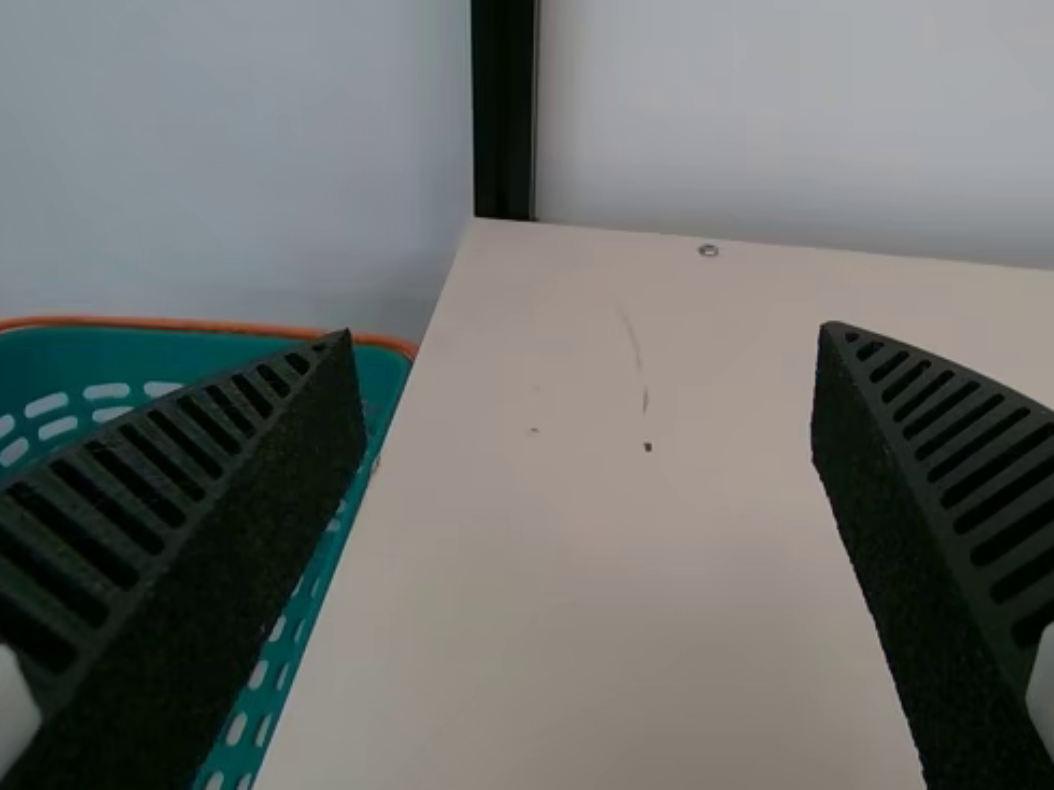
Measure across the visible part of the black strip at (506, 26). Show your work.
Actual span ≈ 3.8 cm
Opposite edges: (472, 26), (536, 26)
Span in the image = 536 - 472 = 64 px
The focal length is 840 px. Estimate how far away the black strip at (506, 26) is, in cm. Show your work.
Distance from the camera = focal length × actual span / span in the image = 840 × 3.8 / 64 = 49.9 cm
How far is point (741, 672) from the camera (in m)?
0.322
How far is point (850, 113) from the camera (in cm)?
58.4
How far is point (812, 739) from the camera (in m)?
0.304
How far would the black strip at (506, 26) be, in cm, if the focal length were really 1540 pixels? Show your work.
Distance from the camera = focal length × actual span / span in the image = 1540 × 3.8 / 64 = 91.4 cm
